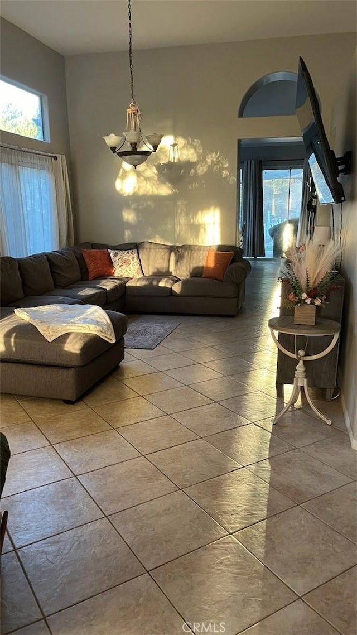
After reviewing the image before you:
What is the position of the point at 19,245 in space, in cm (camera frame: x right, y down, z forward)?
(-193, -87, 560)

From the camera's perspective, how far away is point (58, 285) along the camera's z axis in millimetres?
5680

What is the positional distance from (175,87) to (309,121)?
11.9ft

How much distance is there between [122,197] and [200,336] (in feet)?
9.43

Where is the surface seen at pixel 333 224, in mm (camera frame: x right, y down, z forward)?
(1608, -965, 4812)

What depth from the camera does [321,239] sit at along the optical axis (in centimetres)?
434

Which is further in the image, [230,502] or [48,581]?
[230,502]

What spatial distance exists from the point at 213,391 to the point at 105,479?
52.1 inches

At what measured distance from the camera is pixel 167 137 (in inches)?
255

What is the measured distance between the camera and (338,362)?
3.59 metres

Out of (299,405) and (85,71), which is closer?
(299,405)

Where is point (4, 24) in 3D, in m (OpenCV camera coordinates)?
(-1.95, -3.30, 5.21)

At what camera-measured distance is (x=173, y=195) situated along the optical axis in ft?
21.7

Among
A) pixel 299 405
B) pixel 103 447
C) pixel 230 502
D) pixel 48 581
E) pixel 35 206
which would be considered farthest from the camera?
pixel 35 206

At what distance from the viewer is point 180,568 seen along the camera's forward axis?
1788 mm

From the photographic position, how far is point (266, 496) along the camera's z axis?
2.23 m

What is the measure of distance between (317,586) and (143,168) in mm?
5946

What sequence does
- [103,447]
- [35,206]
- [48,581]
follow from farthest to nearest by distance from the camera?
[35,206], [103,447], [48,581]

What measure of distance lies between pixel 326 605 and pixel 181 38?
6269mm

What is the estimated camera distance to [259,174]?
1123 cm

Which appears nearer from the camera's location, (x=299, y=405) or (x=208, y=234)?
(x=299, y=405)

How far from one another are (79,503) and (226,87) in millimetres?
5696

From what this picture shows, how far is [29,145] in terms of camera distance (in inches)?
229
